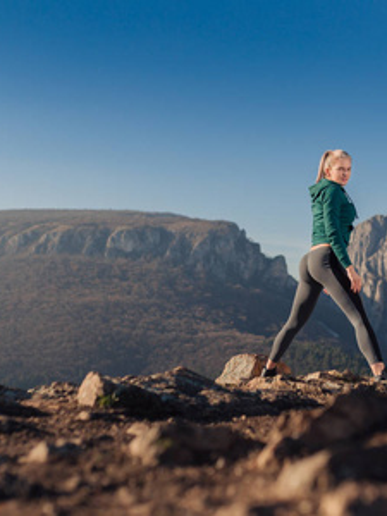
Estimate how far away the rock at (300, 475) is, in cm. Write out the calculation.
Edge pixels: (275, 486), (328, 466)
True size ≈ 27.4 cm
Apparent size = √((328 - 275)² + (486 - 466)²) = 57 px
Focal length ≈ 480 px
Depth = focal length × true size / apparent size = 480 × 27.4 / 57 = 230.7 cm
